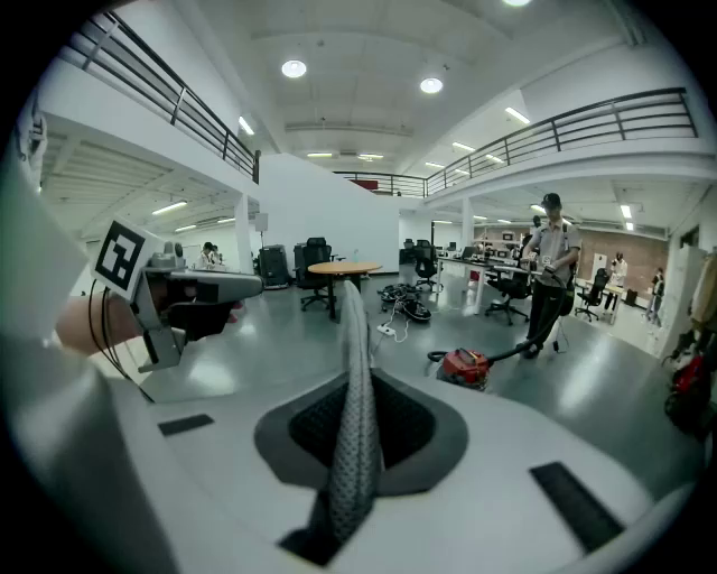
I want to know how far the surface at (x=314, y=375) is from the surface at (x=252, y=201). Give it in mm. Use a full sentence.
Between the surface at (x=314, y=375) and the surface at (x=252, y=201), the distance is 4696 mm.
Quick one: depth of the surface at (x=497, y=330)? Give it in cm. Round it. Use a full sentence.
The camera sees the surface at (x=497, y=330) at a depth of 183 cm.
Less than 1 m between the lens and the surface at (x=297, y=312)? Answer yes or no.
no
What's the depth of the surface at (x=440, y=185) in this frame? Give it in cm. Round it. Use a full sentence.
Seen from the camera, the surface at (x=440, y=185) lies at a depth of 582 cm.
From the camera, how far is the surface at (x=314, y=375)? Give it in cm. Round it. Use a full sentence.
The surface at (x=314, y=375) is at a depth of 134 cm.
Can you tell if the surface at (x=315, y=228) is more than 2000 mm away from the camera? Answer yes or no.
yes
